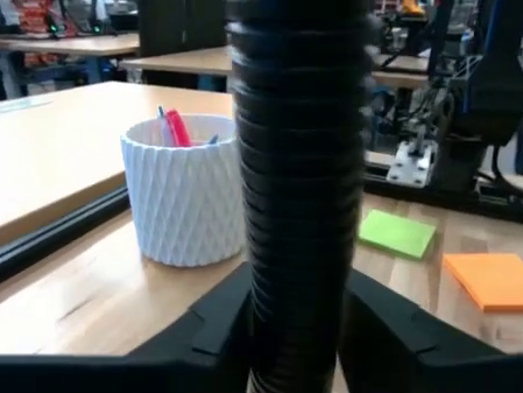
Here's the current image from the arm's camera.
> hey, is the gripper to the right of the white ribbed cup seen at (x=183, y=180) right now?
yep
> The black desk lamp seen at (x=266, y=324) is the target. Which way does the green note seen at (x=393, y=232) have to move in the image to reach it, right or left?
left
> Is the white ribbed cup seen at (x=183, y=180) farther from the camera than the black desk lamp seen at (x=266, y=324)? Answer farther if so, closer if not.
farther
